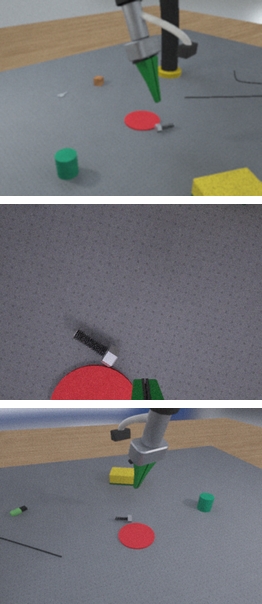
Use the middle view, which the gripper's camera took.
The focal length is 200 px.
Straight-line distance, the spot at x=53, y=222 to the bolt at pixel x=105, y=351? Report lengths in centimeters. A rough figure will do. Format: JSON
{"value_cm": 14}

What is the depth value of the bolt at pixel x=105, y=351? Report lengths in centimeters. A rough figure will do. Format: JSON
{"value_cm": 20}

What distance is the spot at x=53, y=222 from the camera at? Report lengths in centimeters. A rough figure will do. Format: JSON
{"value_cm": 20}

How much distance lies between the spot at x=227, y=387 and the spot at x=39, y=397, point to point? Report lengths in centimeters. A rough figure will do. Format: JSON
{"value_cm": 20}

depth from camera for the spot at x=175, y=326
Report lengths in centimeters. A rough figure will do. Format: JSON
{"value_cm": 21}

For this image, is the spot at x=39, y=397 less than 26cm away from the camera? Format: JSON
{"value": true}

Tell me the distance from the viewpoint to the spot at x=156, y=312. Report lengths in centimeters. A rough figure will do. Format: JSON
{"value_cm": 21}

